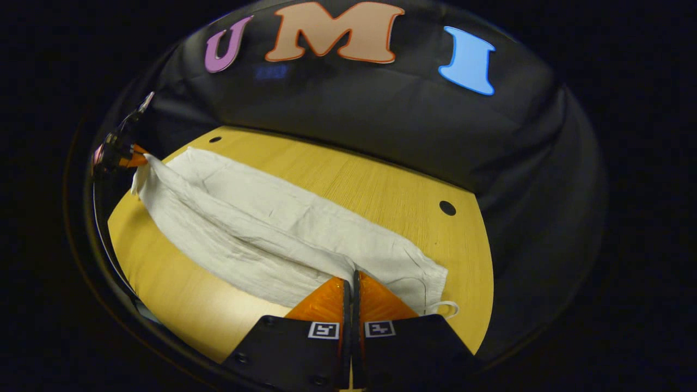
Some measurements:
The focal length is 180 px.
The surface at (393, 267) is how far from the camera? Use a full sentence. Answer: The estimated depth of the surface at (393, 267) from the camera is 24.3 cm.
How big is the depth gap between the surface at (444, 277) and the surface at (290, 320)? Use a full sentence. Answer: The range offset of the surface at (444, 277) beyond the surface at (290, 320) is 16.8 cm.
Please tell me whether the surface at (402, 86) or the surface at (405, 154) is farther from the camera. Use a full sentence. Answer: Between the surface at (402, 86) and the surface at (405, 154), the one lying at greater depth is the surface at (405, 154).
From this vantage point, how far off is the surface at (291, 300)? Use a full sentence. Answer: Relative to the camera, the surface at (291, 300) sits at a depth of 18.0 cm.
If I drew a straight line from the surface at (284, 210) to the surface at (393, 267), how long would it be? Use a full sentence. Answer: Going straight from the surface at (284, 210) to the surface at (393, 267) covers 20.9 cm.
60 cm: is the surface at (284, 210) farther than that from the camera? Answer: no
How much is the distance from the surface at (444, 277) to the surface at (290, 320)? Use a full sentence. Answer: The distance separating the surface at (444, 277) and the surface at (290, 320) is roughly 26.4 cm.
